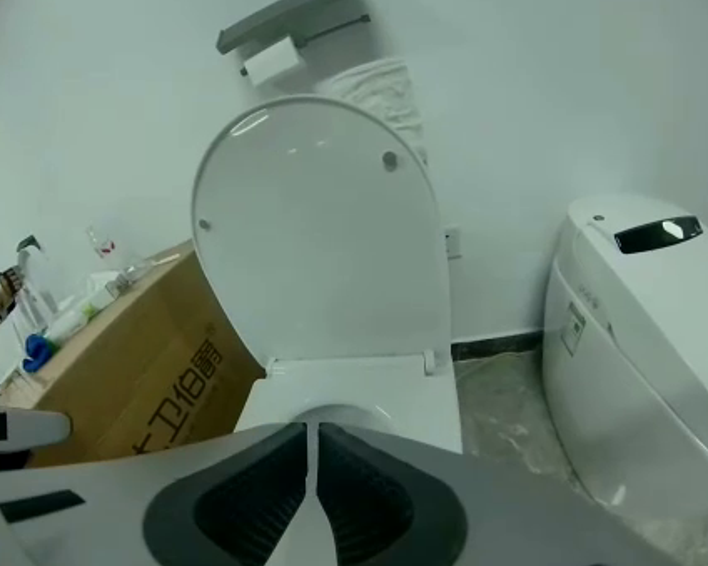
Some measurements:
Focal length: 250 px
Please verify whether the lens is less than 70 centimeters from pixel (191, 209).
yes

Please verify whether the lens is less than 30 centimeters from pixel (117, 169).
no

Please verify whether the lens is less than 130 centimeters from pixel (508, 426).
yes

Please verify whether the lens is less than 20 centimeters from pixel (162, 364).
no

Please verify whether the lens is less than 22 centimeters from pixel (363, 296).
no

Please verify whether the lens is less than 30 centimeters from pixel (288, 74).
no

